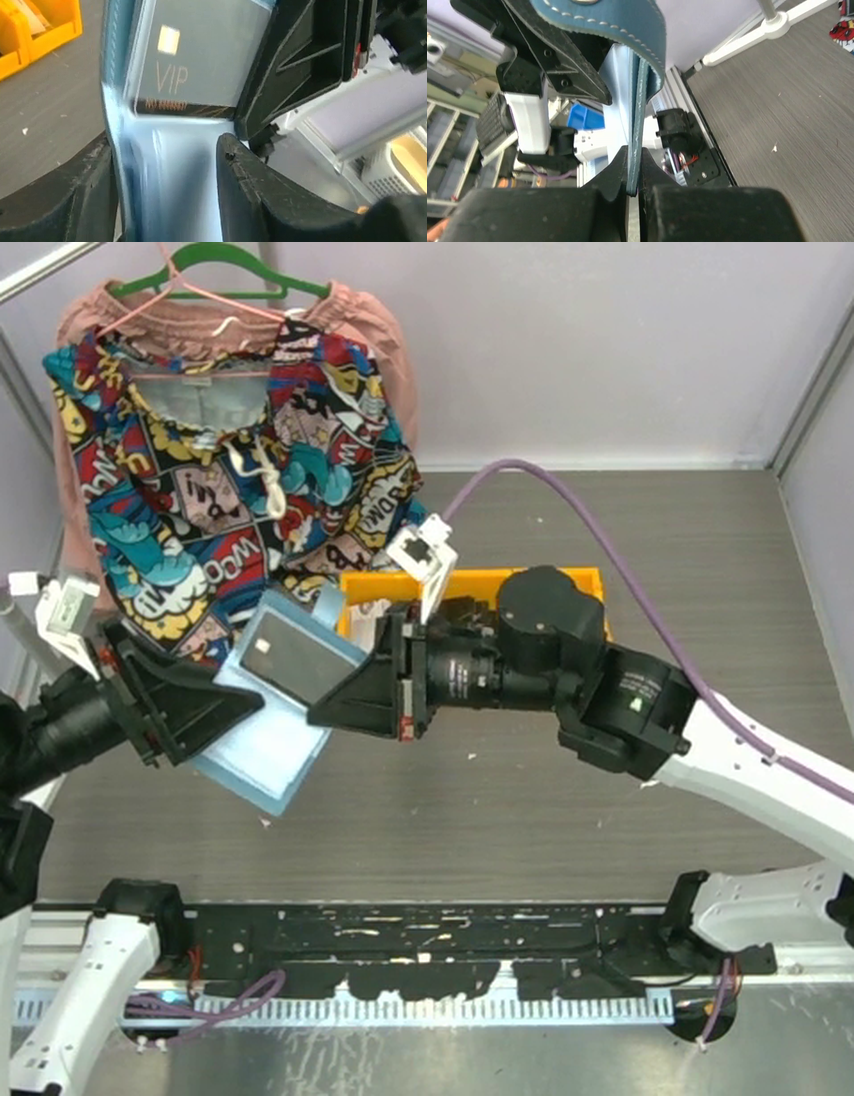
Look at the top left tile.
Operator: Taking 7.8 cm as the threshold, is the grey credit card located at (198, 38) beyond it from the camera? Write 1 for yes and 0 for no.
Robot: 1
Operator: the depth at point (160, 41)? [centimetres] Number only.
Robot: 13.9
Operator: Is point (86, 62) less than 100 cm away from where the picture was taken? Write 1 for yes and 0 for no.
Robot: 1
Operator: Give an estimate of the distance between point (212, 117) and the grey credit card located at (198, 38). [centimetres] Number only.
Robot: 3.7
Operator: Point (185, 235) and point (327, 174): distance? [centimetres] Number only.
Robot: 83.9
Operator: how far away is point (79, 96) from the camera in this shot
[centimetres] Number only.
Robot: 61.3
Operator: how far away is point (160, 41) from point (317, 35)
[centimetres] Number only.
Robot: 11.2
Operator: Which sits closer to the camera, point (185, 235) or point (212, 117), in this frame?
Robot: point (185, 235)
